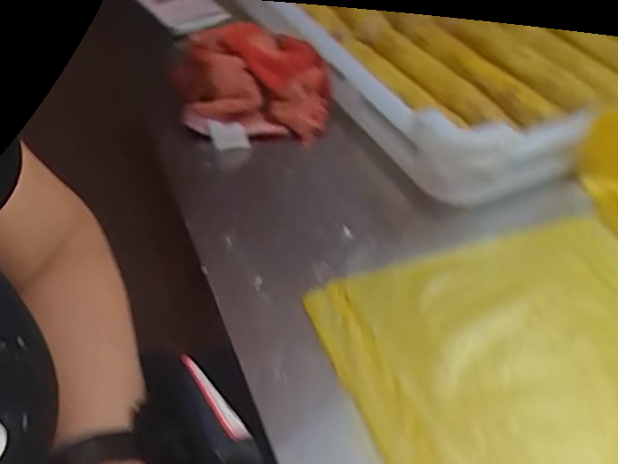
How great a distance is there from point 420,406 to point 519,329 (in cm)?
9.1

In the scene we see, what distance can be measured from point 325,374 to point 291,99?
265 millimetres

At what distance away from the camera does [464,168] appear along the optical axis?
1.600 feet

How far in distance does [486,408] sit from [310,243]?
0.579 feet

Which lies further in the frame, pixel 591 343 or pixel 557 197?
pixel 557 197

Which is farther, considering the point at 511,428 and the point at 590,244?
the point at 590,244

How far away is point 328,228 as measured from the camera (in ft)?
1.643

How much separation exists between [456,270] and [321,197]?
0.128 m

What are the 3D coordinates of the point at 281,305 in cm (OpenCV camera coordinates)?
(-1.9, 5.2, 45.3)

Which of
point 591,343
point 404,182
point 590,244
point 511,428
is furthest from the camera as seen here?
point 404,182

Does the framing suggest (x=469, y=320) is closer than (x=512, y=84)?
Yes

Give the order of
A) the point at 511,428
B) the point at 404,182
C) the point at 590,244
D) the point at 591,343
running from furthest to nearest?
the point at 404,182 → the point at 590,244 → the point at 591,343 → the point at 511,428

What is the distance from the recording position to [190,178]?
0.545 meters

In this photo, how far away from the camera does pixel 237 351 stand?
43.0 cm

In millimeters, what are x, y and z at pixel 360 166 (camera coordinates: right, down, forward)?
(46, -57, 565)

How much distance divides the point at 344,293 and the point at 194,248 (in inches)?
4.80

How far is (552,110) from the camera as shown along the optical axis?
0.524 meters

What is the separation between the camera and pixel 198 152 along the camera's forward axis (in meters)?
0.560

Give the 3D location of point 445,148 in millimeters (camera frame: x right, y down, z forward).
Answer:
(102, -63, 478)

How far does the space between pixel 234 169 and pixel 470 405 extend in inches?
10.77

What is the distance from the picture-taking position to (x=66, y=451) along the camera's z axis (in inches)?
11.15

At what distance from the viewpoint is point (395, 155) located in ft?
1.765

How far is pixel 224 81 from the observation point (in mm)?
572
